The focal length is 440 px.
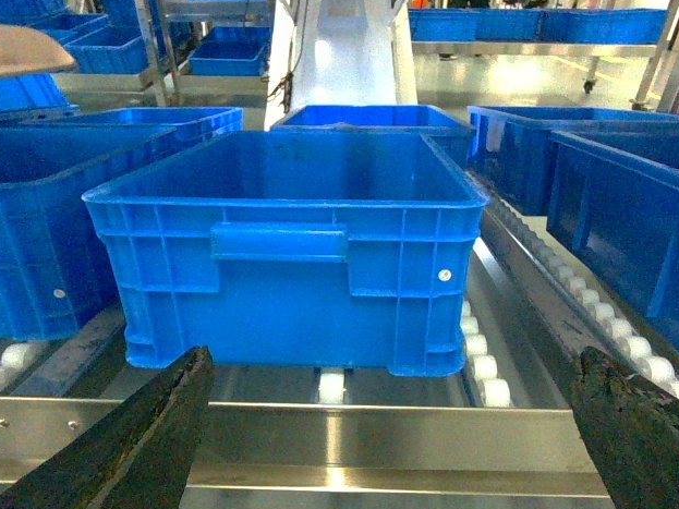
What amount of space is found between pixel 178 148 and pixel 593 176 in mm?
647

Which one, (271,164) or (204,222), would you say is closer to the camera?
(204,222)

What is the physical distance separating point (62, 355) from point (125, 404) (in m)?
0.381

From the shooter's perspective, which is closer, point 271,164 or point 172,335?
point 172,335

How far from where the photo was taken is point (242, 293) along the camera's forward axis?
36.3 centimetres

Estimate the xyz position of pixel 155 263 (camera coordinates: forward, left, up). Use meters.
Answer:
(0.356, 0.149, -0.007)

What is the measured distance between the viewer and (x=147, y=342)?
15.21 inches

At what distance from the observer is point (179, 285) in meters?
0.363

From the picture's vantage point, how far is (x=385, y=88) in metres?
1.314

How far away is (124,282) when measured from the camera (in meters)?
0.373

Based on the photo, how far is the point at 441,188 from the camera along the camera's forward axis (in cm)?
47.3

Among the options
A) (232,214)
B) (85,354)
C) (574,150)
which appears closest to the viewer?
(232,214)

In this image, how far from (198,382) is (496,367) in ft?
1.213

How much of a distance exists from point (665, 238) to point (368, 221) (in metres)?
0.339

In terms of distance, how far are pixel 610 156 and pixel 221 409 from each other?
537mm

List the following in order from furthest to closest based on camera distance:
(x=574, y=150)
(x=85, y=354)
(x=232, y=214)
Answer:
(x=574, y=150) > (x=85, y=354) > (x=232, y=214)

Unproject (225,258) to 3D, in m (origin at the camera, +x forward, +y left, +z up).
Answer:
(0.333, 0.087, -0.004)

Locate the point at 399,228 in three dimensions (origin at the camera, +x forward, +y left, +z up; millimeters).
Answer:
(331, -45, 20)

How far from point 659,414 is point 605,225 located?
1.902 ft

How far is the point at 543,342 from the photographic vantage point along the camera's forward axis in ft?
1.477

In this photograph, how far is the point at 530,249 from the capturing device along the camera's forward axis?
70.1cm

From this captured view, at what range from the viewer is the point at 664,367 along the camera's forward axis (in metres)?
0.414

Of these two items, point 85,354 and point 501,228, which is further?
point 501,228
